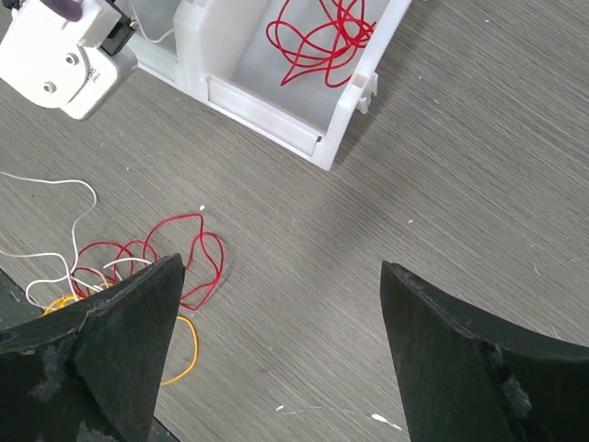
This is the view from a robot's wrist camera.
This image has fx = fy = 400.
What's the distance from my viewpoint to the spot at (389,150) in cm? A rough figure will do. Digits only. 31
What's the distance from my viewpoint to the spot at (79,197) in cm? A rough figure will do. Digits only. 37
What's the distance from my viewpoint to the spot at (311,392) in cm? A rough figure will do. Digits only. 34
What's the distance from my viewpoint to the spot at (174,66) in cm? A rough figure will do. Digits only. 30
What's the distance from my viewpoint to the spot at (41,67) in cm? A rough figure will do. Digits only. 18
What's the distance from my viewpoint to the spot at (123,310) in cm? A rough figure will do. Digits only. 10
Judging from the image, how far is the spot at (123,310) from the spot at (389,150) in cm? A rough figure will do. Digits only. 25
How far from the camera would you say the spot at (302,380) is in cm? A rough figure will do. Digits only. 34
